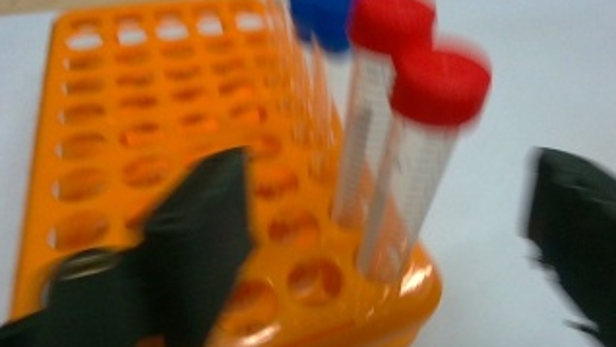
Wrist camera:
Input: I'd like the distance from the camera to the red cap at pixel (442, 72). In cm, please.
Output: 8.5 cm
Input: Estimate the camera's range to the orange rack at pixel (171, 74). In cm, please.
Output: 21.4 cm
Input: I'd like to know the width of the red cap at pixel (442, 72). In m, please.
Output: 0.019 m
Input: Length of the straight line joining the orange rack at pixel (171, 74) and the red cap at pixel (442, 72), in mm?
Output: 172 mm
